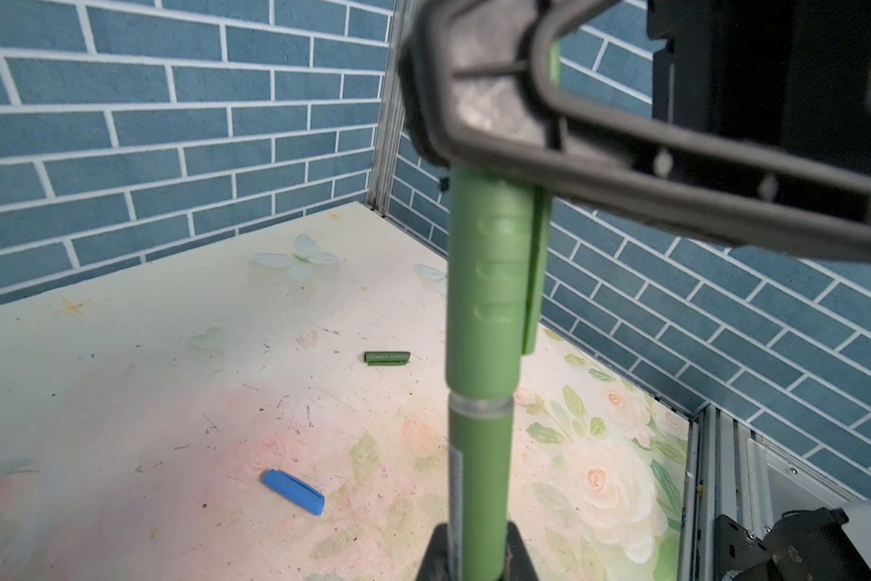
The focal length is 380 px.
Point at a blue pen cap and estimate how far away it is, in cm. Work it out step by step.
Pixel: (294, 491)
Endpoints: (263, 471), (323, 507)
Size in the image = sqrt((323 - 263)**2 + (507 - 471)**2) = 70 px
Real size ~ 6.2 cm
Distance from the camera = focal length * real size / size in the image = 380 * 6.2 / 70 = 33.7 cm
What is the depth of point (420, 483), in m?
0.390
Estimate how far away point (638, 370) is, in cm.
68.2
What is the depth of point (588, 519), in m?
0.423
